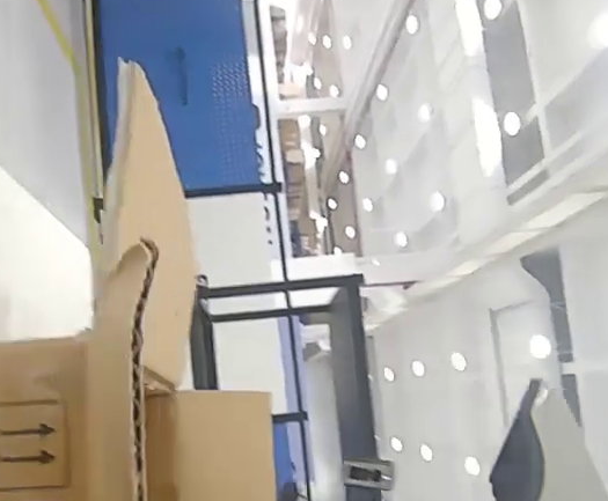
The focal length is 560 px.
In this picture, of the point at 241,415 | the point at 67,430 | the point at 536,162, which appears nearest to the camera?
the point at 67,430

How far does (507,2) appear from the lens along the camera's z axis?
5312 millimetres

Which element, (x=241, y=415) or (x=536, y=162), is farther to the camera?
(x=536, y=162)

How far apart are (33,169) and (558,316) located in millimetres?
4563

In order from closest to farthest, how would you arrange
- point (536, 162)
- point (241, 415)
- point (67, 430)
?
1. point (67, 430)
2. point (241, 415)
3. point (536, 162)

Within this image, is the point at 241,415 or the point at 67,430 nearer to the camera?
the point at 67,430

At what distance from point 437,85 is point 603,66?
59.10 inches

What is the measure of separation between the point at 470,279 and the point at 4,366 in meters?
6.131

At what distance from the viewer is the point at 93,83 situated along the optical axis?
11.563ft

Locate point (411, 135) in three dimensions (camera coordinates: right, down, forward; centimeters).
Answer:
(110.4, -115.9, 616.9)

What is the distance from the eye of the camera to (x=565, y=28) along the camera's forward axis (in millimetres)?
4931

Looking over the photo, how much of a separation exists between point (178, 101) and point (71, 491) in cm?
358.0

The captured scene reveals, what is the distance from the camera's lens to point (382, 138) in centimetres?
631.5

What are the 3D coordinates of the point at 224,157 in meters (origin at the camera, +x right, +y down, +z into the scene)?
(-0.486, -0.551, 3.493)

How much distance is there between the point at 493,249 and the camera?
5563 millimetres

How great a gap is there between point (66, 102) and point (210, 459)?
10.108 ft

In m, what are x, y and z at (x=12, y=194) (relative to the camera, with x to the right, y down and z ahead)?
(-0.293, -0.058, 0.553)

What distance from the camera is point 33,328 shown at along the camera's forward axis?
566 millimetres

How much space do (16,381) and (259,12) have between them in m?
3.998

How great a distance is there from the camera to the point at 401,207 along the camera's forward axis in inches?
245.15

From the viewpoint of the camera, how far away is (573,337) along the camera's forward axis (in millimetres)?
5020

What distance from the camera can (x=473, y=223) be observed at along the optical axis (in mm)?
5695
